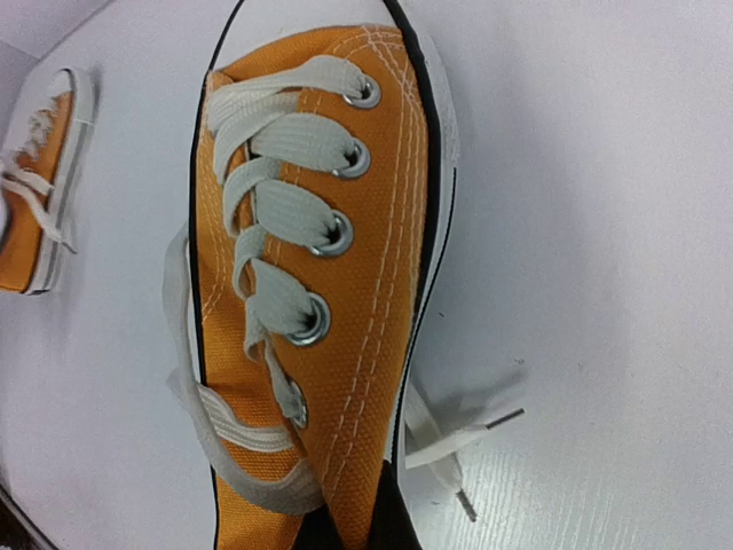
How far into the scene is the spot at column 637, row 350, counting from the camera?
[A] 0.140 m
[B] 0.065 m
A
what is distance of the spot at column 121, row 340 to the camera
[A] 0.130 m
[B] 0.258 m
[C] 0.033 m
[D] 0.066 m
B
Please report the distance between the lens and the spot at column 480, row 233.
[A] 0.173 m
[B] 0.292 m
A
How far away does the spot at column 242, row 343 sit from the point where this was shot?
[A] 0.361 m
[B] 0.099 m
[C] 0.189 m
B
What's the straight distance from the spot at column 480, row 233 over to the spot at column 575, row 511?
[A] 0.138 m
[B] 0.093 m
A
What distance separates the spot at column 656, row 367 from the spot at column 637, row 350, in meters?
0.013 m.
